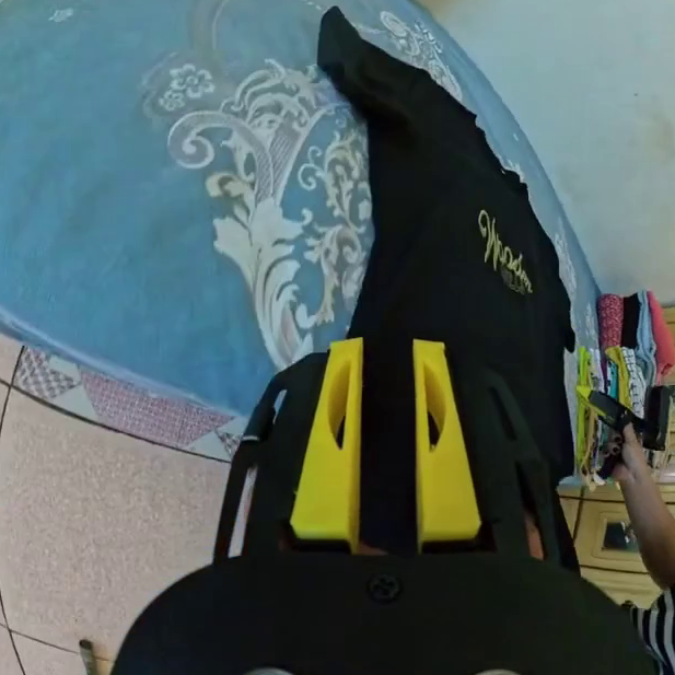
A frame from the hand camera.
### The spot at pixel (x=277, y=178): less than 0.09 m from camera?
no

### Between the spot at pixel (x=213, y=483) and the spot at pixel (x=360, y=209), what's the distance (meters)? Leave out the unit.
0.694

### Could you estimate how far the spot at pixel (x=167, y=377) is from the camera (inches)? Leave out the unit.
7.0

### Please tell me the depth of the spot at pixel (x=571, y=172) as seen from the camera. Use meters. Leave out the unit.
0.841

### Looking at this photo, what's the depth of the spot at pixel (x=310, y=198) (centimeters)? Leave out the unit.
23.9

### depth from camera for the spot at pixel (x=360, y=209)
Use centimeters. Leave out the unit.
27.6

